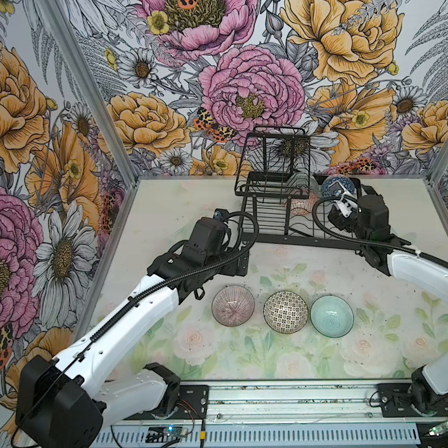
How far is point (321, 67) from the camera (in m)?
0.951
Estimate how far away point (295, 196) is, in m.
0.854
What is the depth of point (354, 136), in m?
1.139
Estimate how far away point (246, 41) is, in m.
0.896
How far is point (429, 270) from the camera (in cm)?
56.1
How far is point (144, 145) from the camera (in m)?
1.165
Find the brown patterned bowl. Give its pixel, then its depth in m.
(284, 312), 0.886 m
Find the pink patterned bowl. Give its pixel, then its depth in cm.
(233, 305), 89.6 cm
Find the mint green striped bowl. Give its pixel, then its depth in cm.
(331, 315), 87.4 cm
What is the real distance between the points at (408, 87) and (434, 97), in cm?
9.8
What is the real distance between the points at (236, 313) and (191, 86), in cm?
69.8
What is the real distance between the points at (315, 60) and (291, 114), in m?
0.191
